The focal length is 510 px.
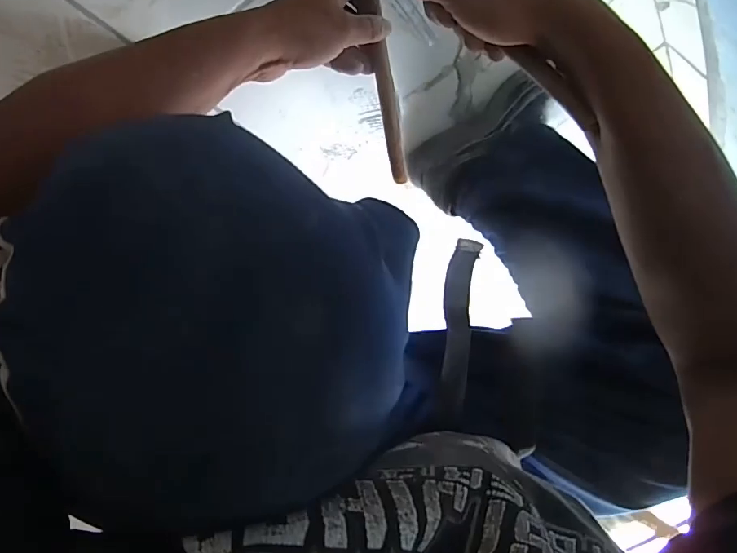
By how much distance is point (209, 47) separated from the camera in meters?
0.276

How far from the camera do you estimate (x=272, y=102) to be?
1.760 feet

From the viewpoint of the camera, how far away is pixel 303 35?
0.326m

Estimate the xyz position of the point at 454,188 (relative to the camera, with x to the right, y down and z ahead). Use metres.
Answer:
(0.110, -0.109, 0.624)

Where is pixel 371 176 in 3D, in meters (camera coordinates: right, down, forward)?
(0.006, -0.132, 0.661)

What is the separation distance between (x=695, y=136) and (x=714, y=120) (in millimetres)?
579

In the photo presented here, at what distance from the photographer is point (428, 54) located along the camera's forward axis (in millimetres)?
531

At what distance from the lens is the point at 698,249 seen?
219 mm

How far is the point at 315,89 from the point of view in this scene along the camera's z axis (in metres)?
0.537

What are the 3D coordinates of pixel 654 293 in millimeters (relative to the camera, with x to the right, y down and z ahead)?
(174, 12, 268)

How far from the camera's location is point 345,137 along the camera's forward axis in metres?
0.604

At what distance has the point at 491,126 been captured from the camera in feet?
1.992

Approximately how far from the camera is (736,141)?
1.889 feet
